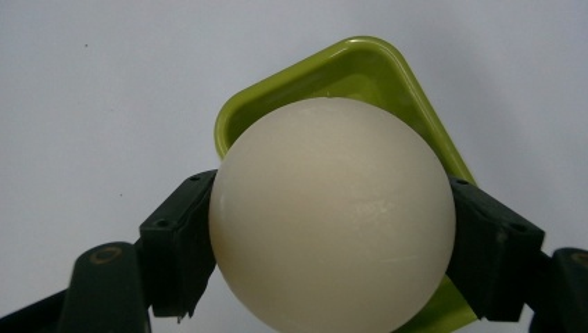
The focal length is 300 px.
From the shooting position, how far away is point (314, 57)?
0.434ft

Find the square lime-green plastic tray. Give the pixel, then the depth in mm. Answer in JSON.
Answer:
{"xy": [361, 68], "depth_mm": 143}

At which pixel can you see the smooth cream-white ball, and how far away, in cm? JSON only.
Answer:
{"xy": [332, 214], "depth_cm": 6.9}

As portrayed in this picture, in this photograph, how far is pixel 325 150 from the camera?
7.1 centimetres

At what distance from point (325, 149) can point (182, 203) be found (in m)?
0.038

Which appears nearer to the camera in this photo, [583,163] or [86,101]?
[583,163]

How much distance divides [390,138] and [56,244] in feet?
0.644

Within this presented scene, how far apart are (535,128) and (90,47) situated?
0.260 metres

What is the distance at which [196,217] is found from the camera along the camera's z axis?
0.238 feet

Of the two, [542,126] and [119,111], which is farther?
[119,111]

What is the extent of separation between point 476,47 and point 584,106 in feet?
0.200

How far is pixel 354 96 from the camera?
0.506 feet

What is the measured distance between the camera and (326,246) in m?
0.069

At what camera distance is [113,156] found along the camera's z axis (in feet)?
0.577

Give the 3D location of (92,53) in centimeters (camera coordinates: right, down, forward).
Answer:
(-12.5, -7.1, 18.6)

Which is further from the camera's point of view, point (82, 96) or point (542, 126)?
point (82, 96)

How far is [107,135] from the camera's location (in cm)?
17.8

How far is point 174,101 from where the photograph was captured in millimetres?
176

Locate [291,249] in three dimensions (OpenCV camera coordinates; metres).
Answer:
(0.000, 0.019, 0.070)
